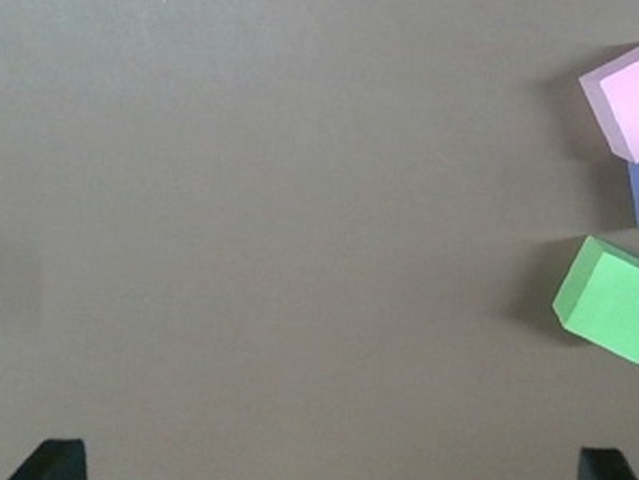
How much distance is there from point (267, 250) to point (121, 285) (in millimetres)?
116

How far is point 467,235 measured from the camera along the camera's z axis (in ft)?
2.041

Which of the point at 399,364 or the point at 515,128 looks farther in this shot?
the point at 399,364

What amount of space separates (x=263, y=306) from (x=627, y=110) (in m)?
0.303

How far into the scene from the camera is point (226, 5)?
602mm

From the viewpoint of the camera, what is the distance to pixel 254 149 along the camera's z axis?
0.623m

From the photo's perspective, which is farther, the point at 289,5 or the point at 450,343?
the point at 450,343

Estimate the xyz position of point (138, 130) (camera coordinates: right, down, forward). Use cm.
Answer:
(-13.3, -8.2, 62.8)

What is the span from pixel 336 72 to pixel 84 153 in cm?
19.8

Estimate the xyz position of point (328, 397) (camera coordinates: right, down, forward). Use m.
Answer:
(0.008, 0.121, 0.658)

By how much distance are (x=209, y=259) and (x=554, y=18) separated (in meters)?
0.312

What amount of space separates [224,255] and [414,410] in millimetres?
189

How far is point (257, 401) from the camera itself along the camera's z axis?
0.665 metres

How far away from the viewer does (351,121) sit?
0.612 meters

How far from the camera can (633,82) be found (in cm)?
52.9

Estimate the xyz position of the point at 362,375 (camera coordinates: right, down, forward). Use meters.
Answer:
(0.034, 0.103, 0.652)

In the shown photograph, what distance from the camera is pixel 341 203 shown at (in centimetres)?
62.5

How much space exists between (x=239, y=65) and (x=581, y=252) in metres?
0.287

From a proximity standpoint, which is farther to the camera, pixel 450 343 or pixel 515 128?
pixel 450 343

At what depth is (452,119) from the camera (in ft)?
1.983

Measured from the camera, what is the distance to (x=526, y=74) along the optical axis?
0.592 meters
